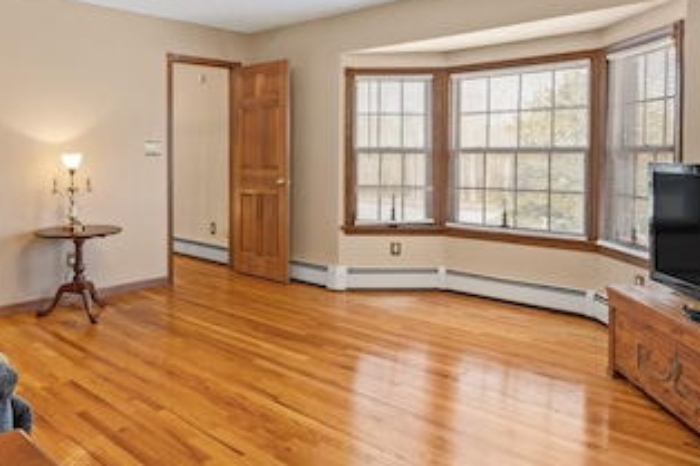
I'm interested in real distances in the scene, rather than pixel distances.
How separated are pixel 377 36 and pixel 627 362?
116 inches

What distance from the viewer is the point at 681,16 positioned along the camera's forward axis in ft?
11.6

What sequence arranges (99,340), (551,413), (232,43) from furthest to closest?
(232,43) → (99,340) → (551,413)

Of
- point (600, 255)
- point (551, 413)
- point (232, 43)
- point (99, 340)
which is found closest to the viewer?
point (551, 413)

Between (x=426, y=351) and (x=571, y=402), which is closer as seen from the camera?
(x=571, y=402)

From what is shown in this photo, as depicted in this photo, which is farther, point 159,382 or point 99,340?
point 99,340

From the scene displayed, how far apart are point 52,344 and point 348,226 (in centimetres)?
266

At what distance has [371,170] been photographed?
5311 mm

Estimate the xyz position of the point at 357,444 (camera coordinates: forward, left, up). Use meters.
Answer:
(2.57, 0.00, -0.86)

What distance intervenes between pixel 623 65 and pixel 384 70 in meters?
1.79

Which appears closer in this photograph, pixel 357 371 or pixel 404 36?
pixel 357 371

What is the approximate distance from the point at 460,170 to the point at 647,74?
1.60 m

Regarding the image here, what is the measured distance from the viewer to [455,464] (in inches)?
98.2

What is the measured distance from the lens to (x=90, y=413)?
2636mm

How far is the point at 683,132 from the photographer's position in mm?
3598

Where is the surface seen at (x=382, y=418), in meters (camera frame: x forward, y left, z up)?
(2.84, -0.11, -0.82)

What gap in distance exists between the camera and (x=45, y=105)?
13.3 ft

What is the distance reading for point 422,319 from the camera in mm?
4436

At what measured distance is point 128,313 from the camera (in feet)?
13.9

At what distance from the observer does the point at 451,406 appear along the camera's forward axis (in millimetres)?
3017

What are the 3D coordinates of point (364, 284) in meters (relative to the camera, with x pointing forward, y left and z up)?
(5.28, -0.08, -0.42)

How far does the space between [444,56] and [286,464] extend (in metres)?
3.80

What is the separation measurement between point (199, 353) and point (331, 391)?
2.97ft
